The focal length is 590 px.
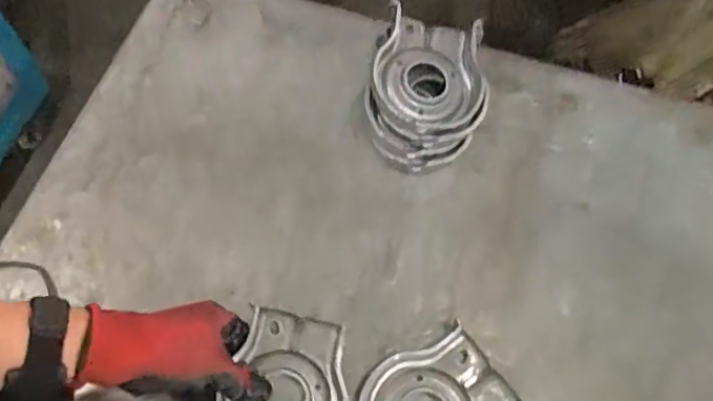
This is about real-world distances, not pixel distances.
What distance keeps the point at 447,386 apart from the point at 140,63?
0.459 metres

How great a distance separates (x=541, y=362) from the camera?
0.519m

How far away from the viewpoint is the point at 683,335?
20.33 inches

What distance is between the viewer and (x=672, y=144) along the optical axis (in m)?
0.607

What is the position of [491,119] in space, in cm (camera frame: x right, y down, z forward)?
(13.7, -8.3, 61.9)

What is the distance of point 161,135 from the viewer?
59.3cm

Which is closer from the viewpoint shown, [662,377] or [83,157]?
[662,377]

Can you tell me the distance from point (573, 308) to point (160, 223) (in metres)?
0.388

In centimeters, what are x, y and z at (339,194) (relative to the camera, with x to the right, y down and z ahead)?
(-1.7, -0.6, 57.2)

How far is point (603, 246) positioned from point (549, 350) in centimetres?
11.2

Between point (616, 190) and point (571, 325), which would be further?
point (616, 190)

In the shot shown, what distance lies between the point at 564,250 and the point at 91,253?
445 mm

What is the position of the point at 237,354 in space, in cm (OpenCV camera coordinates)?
(-9.8, 12.6, 47.3)

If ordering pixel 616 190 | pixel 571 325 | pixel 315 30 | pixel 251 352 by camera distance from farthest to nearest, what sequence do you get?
pixel 315 30 → pixel 616 190 → pixel 571 325 → pixel 251 352

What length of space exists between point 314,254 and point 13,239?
11.60 inches

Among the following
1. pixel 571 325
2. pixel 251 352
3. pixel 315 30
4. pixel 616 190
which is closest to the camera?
pixel 251 352

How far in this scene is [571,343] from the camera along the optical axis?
1.722ft

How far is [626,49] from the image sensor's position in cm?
127.4

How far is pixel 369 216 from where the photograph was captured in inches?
22.40

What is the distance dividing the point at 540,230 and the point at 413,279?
0.131 metres

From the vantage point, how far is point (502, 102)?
63.3cm

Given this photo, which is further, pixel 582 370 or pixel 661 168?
pixel 661 168

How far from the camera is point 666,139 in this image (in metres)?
0.610
